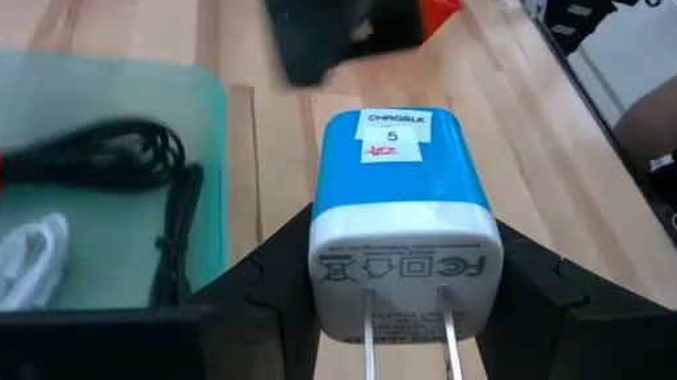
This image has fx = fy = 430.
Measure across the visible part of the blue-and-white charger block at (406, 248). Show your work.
True span ≈ 5.0 cm
Edge pixels: (406, 108), (406, 343)
Apparent span = 343 - 108 = 235 px
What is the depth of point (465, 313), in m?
0.079
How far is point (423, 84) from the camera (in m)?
0.489
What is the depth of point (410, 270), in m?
0.074
